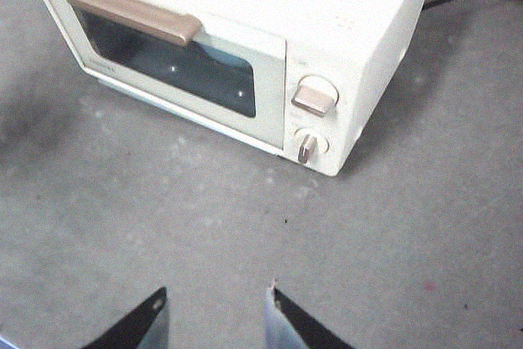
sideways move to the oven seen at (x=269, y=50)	43 mm right
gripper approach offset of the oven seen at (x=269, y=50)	273 mm
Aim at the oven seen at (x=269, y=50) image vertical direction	up
